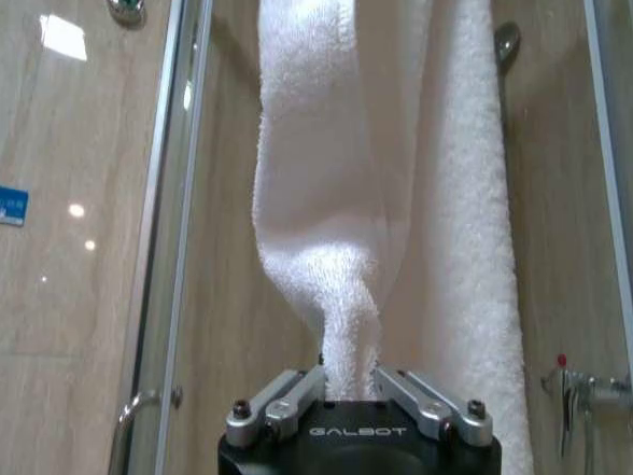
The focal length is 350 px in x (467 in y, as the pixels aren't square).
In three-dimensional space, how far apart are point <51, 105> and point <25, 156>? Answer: Somewhere around 109 millimeters.
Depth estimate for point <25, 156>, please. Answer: Approximately 829 millimeters.
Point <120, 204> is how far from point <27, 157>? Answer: I get 201 millimeters.
